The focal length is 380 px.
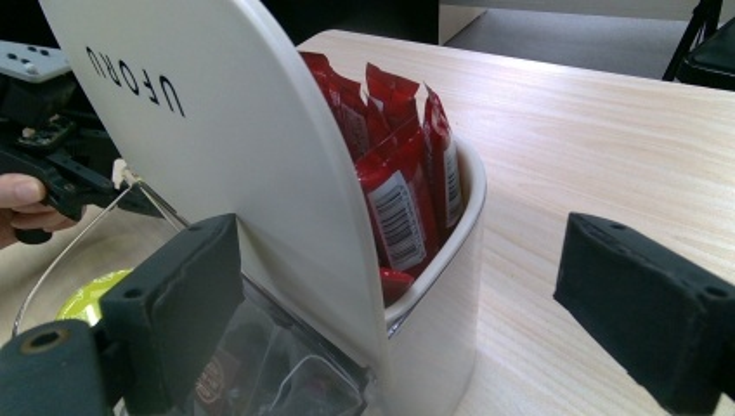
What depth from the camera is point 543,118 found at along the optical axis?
13.18 inches

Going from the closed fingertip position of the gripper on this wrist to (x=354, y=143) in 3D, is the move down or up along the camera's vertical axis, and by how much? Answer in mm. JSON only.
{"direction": "up", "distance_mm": 30}

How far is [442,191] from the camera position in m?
0.11

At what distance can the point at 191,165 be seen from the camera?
9.0 cm

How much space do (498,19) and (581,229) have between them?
83.72 inches

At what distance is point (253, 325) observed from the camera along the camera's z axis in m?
0.13

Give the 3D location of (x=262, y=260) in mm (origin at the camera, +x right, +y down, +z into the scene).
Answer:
(-26, 13, 93)

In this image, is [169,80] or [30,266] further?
[30,266]

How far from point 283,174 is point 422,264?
0.07m

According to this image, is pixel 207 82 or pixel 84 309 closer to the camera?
pixel 207 82

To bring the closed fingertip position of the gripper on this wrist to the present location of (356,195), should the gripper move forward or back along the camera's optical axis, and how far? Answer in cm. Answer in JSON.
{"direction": "back", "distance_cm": 5.2}

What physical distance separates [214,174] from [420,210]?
0.187 feet

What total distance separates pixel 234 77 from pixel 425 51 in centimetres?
45.6

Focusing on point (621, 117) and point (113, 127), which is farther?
point (621, 117)

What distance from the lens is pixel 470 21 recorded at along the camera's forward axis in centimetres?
195.5

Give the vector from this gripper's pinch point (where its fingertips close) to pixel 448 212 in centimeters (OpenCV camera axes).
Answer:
(1.7, -0.5, 0.7)

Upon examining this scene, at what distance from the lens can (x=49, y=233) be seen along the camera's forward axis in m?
0.30

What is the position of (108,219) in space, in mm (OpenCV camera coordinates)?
(-257, 12, 372)

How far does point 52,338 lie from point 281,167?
0.141ft

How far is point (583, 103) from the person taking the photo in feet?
1.11

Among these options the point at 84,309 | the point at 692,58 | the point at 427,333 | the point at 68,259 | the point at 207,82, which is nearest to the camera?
the point at 207,82

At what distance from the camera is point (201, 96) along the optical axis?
0.08 meters

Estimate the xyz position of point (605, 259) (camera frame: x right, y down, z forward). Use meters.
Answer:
(0.048, 0.010, 0.076)

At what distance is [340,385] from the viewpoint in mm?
112

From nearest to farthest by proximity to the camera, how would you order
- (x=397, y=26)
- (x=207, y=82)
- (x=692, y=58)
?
(x=207, y=82) < (x=692, y=58) < (x=397, y=26)

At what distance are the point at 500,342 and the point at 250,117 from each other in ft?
0.64

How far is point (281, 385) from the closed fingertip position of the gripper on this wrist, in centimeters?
6.2
